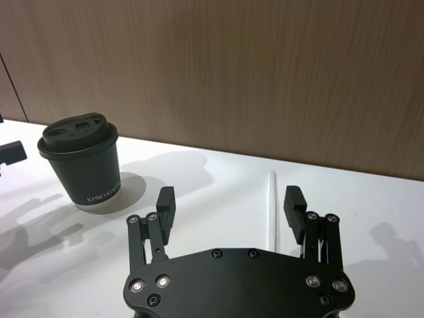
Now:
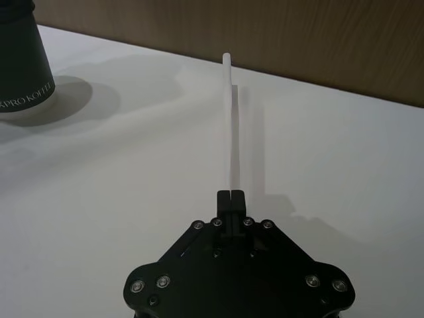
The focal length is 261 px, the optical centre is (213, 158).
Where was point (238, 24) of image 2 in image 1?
[249, 127]
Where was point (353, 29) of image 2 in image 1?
[331, 127]
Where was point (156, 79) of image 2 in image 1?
[190, 170]
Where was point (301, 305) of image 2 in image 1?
on the gripper
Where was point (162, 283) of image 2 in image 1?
on the gripper
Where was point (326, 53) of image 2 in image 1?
[315, 143]
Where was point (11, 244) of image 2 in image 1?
[113, 302]
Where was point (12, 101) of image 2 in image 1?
[97, 197]
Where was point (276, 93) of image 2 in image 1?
[282, 174]
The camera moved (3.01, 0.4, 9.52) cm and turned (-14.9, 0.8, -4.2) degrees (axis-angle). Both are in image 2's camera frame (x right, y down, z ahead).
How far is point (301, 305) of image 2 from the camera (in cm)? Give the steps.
Same point in image 1: it moves with the camera, so can't triangulate
Depth ≈ 9.7 cm
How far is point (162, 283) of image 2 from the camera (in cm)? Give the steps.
Same point in image 1: it moves with the camera, so can't triangulate
Depth ≈ 10.8 cm
